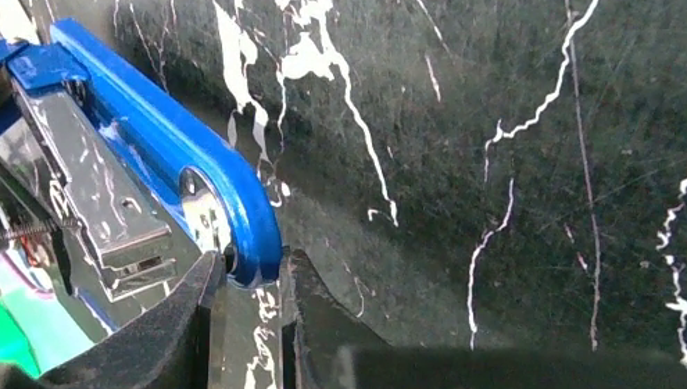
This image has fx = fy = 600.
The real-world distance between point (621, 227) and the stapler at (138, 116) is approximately 13 cm.
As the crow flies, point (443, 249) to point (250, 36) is 8 cm.
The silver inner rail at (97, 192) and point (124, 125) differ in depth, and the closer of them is the silver inner rail at (97, 192).
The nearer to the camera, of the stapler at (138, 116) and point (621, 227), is point (621, 227).
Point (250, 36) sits 17 cm from the camera.
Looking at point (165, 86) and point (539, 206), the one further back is point (165, 86).
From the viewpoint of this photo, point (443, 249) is 15 cm away.
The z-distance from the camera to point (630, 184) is 11 cm.
